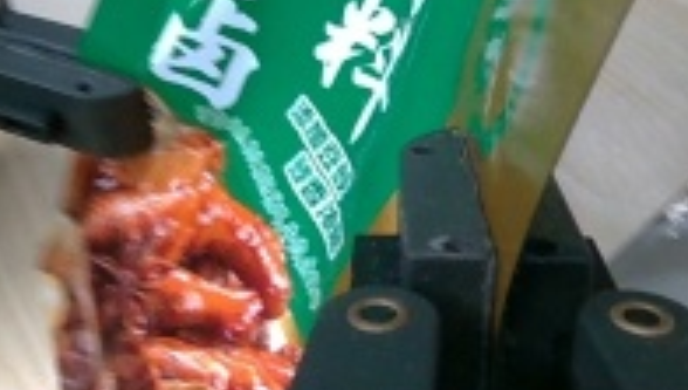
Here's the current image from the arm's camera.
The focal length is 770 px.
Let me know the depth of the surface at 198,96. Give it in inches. about 7 in
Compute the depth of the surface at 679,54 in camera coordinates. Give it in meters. about 0.20 m
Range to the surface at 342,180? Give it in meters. about 0.15 m
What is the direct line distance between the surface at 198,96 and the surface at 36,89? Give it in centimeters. about 4 cm
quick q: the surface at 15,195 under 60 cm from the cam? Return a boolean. true
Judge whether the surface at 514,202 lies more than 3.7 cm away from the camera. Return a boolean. true
